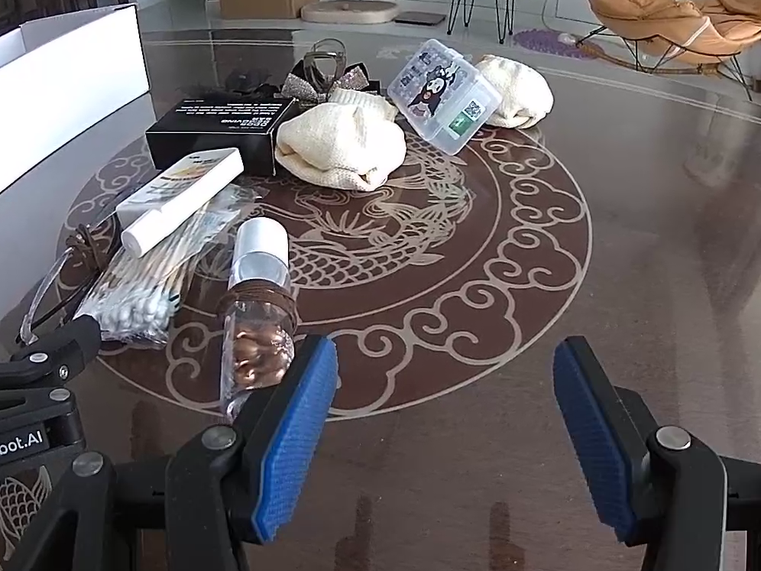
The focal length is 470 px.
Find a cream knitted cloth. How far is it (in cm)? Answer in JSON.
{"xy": [346, 144], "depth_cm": 26.8}
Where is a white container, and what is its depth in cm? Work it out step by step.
Location: (439, 92)
Opposite edges: (414, 127), (471, 64)
Apparent span = √((471 − 414)² + (127 − 64)²) = 85 px
Real span ≈ 5.8 cm
Distance from the camera = focal length × real span ÷ apparent span = 470 × 5.8 ÷ 85 = 32.1 cm
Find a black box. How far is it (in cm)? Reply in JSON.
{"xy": [193, 126], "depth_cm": 28.6}
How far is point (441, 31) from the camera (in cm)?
242.5
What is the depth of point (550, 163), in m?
0.33
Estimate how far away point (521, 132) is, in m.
0.37
